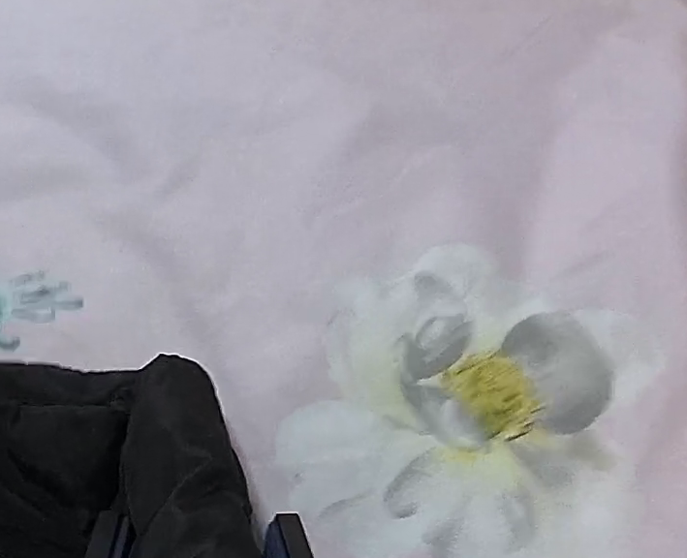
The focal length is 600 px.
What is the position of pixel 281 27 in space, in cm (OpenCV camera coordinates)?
(-2.6, -13.5, 29.7)

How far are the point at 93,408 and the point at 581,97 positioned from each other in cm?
25.2

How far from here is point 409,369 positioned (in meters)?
0.17

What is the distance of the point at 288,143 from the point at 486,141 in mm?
80

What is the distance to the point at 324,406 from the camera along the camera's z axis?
15.9 cm

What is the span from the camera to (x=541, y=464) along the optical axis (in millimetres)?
148

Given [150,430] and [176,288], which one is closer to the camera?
[150,430]

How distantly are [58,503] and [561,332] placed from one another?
0.15 metres

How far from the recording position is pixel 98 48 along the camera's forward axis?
294mm

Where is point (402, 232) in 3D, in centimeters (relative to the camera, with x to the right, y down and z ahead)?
(2.0, -1.6, 19.9)

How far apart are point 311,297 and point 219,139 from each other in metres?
0.09

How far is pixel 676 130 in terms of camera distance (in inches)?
9.58

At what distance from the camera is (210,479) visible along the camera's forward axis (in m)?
0.11

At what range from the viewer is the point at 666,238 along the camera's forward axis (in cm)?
19.7

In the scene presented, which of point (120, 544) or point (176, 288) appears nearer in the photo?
point (120, 544)

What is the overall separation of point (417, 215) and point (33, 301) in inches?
5.33

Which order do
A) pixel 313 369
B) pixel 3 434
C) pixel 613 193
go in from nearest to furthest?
pixel 3 434 → pixel 313 369 → pixel 613 193

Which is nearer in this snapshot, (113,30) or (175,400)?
(175,400)

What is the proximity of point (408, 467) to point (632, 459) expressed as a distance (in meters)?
0.07

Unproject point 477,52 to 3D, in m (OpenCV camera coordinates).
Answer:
(0.073, -0.116, 0.283)

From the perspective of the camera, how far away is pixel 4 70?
29.1 centimetres

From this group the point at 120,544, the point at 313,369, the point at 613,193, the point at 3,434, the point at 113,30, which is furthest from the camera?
the point at 113,30

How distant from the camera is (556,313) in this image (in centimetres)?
17.9
